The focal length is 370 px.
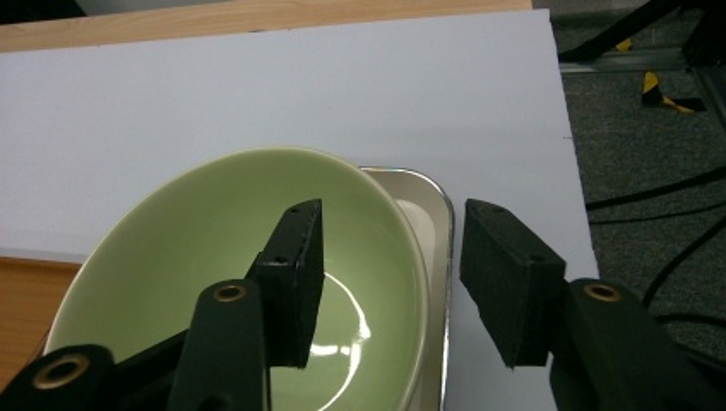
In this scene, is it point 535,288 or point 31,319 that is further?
point 31,319

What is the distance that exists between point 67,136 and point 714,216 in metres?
1.083

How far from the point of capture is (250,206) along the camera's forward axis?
0.510 ft

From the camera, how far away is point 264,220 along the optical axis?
0.526 feet

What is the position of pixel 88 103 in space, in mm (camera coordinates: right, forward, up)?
(-228, 307, 86)

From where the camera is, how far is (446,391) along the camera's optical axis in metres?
0.147

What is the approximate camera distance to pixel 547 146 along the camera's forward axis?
202 millimetres

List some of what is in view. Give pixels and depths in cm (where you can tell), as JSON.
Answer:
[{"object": "glossy pale-green bowl", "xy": [204, 283]}, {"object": "glossy green ceramic bowl", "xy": [343, 329], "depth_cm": 15.7}]

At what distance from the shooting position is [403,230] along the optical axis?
116 millimetres

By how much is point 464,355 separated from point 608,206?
2.769 feet

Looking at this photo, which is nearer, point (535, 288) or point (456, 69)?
point (535, 288)

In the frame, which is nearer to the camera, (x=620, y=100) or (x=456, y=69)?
(x=456, y=69)

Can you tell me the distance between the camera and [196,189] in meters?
0.146

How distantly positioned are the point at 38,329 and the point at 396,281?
0.639ft

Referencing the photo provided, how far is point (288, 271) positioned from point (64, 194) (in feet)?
0.859

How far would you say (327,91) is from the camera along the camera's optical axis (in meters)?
0.258

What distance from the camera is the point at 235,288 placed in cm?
6.9

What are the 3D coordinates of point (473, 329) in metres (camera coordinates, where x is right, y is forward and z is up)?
(0.048, 0.158, -0.053)
